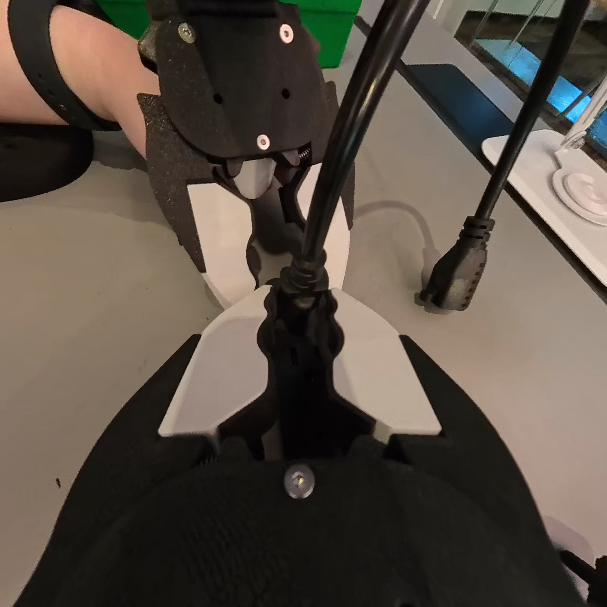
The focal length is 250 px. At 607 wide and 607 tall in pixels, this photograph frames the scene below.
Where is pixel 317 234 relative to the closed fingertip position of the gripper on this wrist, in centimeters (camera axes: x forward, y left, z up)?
(-5.3, -0.6, 1.9)

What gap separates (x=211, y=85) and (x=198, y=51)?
0.01m

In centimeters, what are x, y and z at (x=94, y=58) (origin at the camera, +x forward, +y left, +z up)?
(13.4, 11.0, 12.8)

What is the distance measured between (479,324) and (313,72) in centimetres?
20.0

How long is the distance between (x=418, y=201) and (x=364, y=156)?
72mm

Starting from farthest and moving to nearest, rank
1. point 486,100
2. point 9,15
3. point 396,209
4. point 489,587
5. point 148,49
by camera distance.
point 486,100
point 396,209
point 9,15
point 148,49
point 489,587

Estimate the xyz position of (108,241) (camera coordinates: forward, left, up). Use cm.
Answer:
(17.6, 13.4, 4.3)

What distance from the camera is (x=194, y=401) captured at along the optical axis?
7.0cm

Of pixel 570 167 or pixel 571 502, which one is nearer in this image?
pixel 571 502

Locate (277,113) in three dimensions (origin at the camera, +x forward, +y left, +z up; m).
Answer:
(0.115, 0.012, 0.086)

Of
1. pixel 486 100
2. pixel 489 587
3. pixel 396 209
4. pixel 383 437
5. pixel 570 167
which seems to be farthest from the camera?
pixel 486 100

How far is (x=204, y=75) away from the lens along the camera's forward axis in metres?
0.10

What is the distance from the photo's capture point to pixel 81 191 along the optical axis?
0.616ft

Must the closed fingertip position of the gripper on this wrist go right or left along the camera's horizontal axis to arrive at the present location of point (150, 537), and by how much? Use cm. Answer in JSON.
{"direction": "left", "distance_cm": 2.5}

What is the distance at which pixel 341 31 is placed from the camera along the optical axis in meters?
0.29

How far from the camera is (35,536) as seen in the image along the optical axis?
11.2 centimetres

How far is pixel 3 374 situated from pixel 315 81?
0.708 feet

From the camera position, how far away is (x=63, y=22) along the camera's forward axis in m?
0.13

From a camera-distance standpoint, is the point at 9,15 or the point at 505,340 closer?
the point at 9,15

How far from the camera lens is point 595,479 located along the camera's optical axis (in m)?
0.17

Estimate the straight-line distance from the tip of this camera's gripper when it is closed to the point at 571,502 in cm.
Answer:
21.1

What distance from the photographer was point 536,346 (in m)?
0.20

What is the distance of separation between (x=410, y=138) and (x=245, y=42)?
25.1cm

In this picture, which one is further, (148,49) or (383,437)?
(148,49)

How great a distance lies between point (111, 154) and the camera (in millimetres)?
207

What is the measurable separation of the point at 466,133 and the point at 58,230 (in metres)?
0.42

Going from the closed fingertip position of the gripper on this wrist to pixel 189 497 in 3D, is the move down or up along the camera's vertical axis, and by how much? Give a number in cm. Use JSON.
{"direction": "down", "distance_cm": 4.3}
